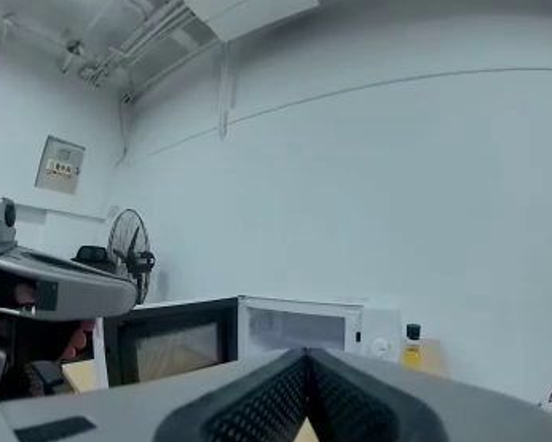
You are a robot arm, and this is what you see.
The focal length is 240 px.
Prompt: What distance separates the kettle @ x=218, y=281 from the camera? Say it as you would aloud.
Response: not found

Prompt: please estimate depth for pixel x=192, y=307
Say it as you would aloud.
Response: five hundred twenty-one millimetres

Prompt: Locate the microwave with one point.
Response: x=299, y=329

